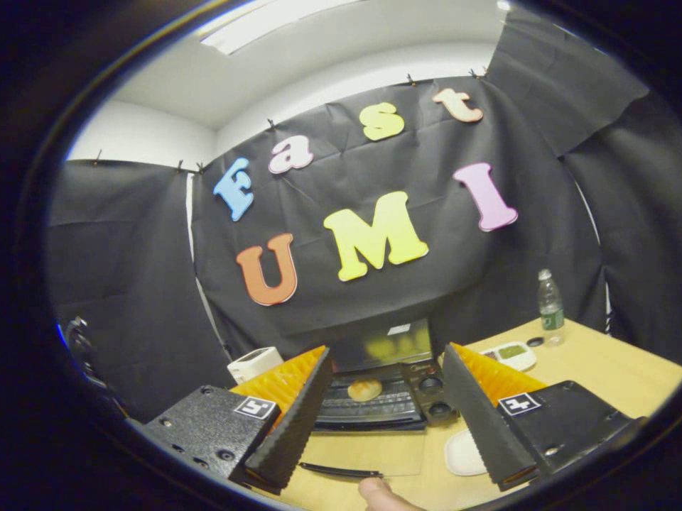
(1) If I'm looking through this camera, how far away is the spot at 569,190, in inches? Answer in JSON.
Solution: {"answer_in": 20.7}
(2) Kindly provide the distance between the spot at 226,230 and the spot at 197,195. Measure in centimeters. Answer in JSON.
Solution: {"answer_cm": 40.4}
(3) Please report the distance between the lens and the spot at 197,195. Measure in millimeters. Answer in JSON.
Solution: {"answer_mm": 1141}
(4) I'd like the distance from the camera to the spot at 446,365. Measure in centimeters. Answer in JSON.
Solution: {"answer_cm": 12.8}
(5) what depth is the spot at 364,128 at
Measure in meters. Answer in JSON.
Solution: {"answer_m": 0.900}
